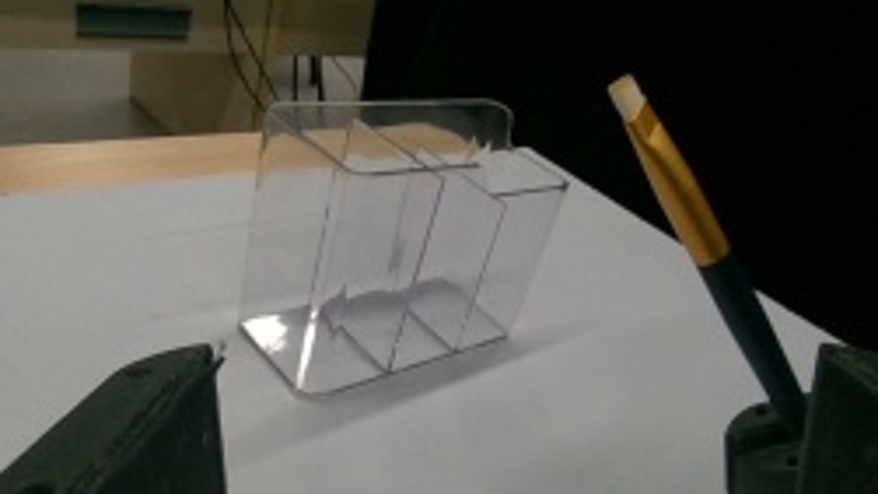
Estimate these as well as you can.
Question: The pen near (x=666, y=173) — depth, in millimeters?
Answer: 137 millimeters.

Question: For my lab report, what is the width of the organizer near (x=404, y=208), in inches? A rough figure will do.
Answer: 5 inches.

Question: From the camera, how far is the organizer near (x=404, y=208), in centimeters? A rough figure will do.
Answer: 27 centimeters.

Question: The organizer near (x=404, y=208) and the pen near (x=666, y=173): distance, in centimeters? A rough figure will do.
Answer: 15 centimeters.

